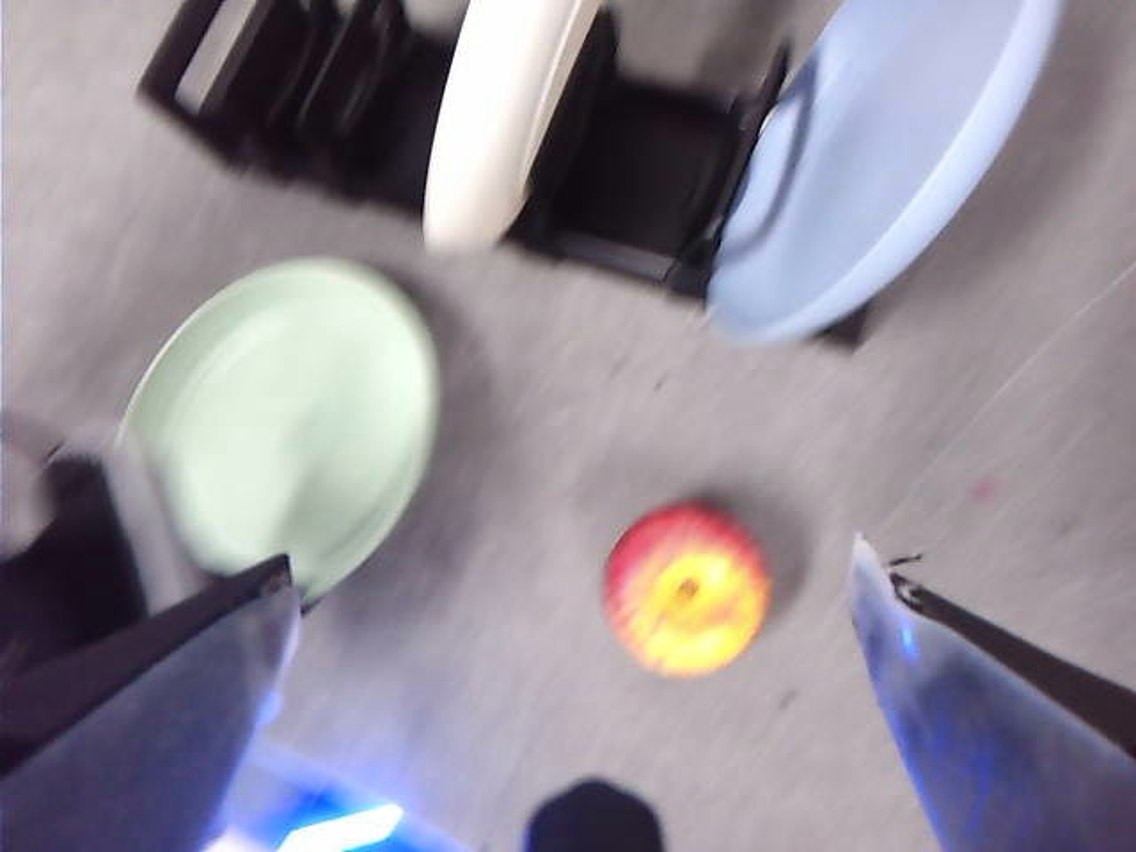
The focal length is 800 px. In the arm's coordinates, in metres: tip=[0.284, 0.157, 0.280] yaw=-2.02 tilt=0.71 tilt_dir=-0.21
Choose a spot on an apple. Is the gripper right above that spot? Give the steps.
Apple: pixel (687, 588)
Where the gripper would land: (685, 645)
Gap right in the picture ≈ 0.006 m
Gap up in the picture ≈ 0.020 m
Picture right, in the arm's axes = (cos(yaw), sin(yaw)) = (cos(-2.02), sin(-2.02)) = (-0.434, -0.901)
Picture up, in the arm's axes = (-sin(yaw), cos(yaw)) = (0.901, -0.434)
Move = gap right * picture right + gap up * picture up = 0.006 * (-0.434, -0.901) + 0.020 * (0.901, -0.434) = (0.015, -0.014) m
Target = tip + move = (0.284, 0.157) + (0.015, -0.014) = (0.299, 0.143) m
Length of the move = sqrt(0.015^2 + (-0.014)^2) = 0.021 m
Lined up (within 0.02 m)? 0.021 >= 0.02, so no
